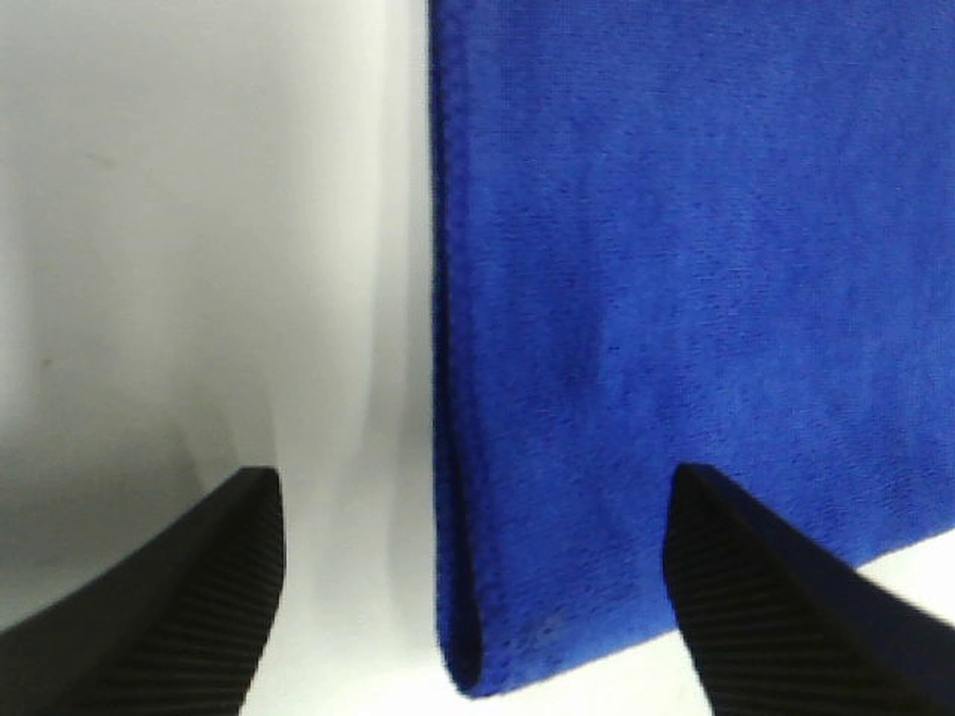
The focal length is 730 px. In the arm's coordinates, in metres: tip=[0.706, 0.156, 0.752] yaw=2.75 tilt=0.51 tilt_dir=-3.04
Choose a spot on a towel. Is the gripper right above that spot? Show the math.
Towel: at (694, 197)
Where the gripper would land: (410, 469)
Gap right in the picture ~ 0.066 m
Gap up in the picture ~ 0.054 m
Picture right, in the arm's axes = (cos(yaw), sin(yaw)) = (cos(2.75), sin(2.75)) = (-0.924, 0.382)
Picture up, in the arm's axes = (-sin(yaw), cos(yaw)) = (-0.382, -0.924)
Move = gap right * picture right + gap up * picture up = 0.066 * (-0.924, 0.382) + 0.054 * (-0.382, -0.924) = (-0.082, -0.025) m
Goal = tip + move = (0.706, 0.156) + (-0.082, -0.025) = (0.624, 0.131) m
Distance to move = sqrt((-0.082)**2 + (-0.025)**2) = 0.086 m
Lined up (within 0.02 m)? 0.086 >= 0.02, so no
